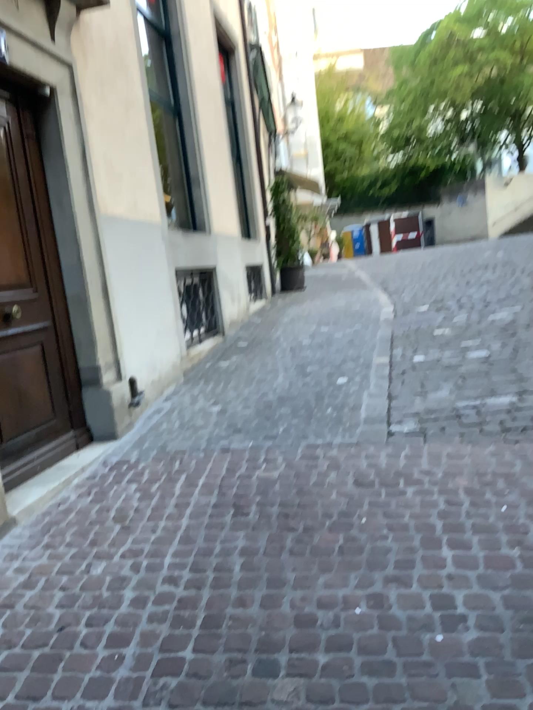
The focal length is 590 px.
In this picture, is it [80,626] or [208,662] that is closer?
[208,662]

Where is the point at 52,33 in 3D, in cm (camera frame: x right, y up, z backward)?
(-134, 199, -375)

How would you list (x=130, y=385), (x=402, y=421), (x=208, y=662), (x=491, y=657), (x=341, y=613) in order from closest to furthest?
(x=491, y=657) < (x=208, y=662) < (x=341, y=613) < (x=402, y=421) < (x=130, y=385)

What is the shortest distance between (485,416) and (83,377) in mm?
2581

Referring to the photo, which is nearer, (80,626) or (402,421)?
(80,626)

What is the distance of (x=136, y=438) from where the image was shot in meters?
3.97

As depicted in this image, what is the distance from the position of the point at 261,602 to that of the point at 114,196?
3.26 meters

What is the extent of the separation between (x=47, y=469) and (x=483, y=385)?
9.34 ft

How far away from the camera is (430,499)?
2615 mm

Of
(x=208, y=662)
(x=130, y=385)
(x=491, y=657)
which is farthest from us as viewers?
(x=130, y=385)

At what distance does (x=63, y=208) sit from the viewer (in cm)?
388

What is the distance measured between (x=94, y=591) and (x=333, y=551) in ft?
3.05

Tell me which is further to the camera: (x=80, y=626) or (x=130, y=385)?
(x=130, y=385)

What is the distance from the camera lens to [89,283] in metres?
4.02

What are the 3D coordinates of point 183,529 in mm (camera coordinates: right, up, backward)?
(-369, -822, -2668)

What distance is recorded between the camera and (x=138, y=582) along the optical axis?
90.2 inches

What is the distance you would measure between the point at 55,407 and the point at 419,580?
2525 millimetres

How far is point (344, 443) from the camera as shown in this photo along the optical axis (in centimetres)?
343

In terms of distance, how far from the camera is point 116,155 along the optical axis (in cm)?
446

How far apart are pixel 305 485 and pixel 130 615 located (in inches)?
43.8

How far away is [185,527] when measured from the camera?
8.82ft

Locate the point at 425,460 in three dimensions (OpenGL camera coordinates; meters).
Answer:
(0.81, -0.58, -3.02)

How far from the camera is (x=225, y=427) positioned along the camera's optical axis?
13.1ft
